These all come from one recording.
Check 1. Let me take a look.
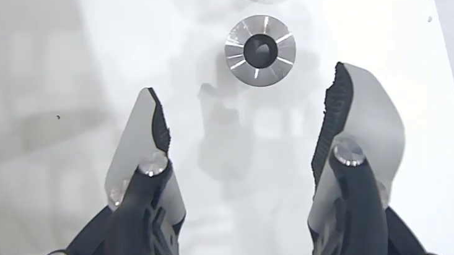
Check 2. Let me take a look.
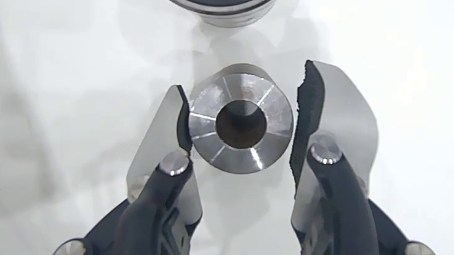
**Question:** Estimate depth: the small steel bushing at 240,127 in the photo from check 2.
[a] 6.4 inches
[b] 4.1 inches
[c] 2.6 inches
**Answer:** b

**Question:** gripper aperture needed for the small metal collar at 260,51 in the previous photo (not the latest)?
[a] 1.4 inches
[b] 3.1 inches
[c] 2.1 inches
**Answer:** a

